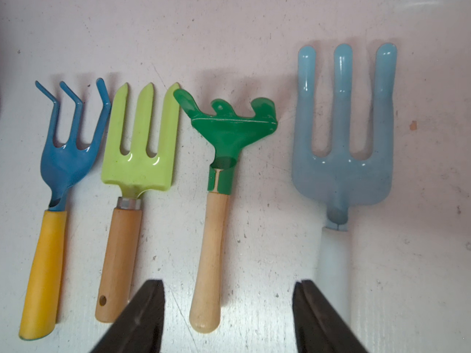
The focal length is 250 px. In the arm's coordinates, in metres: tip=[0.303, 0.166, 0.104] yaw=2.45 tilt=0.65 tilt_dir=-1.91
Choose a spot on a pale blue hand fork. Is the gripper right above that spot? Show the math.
Pale blue hand fork: pixel (341, 180)
Going straight down, the gripper lands at: (267, 245)
Gap right in the image ~ 0.053 m
Gap up in the image ~ 0.045 m
Image right, in the arm's axes = (cos(yaw), sin(yaw)) = (cos(2.45), sin(2.45)) = (-0.770, 0.638)
Image up, in the arm's axes = (-sin(yaw), cos(yaw)) = (-0.638, -0.770)
Move = gap right * image right + gap up * image up = 0.053 * (-0.770, 0.638) + 0.045 * (-0.638, -0.770) = (-0.070, -0.001) m
Target = tip + move = (0.303, 0.166) + (-0.070, -0.001) = (0.233, 0.165) m
Length of the move = sqrt((-0.070)**2 + (-0.001)**2) = 0.070 m
Lined up (within 0.02 m)? 0.070 >= 0.02, so no
